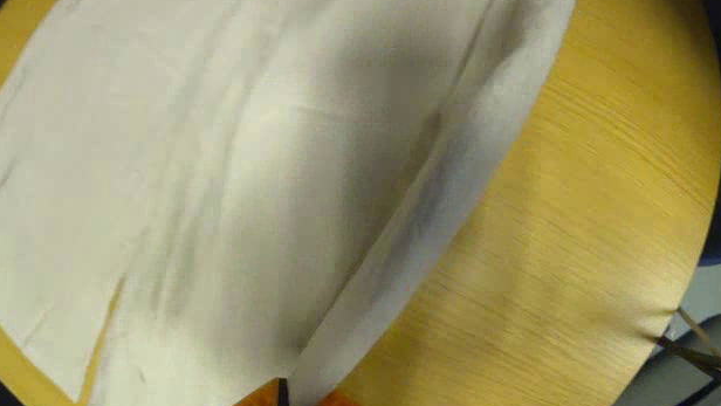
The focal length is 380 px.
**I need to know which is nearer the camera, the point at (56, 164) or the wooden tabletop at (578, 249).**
The wooden tabletop at (578, 249).

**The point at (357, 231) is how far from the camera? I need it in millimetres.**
169 mm.

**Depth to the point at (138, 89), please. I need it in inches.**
7.6 in.

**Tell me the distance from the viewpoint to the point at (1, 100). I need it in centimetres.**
21.1 cm.

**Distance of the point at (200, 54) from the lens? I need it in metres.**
0.186 m.

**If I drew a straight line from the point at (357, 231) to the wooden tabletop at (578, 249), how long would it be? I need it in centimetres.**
11.6 cm.

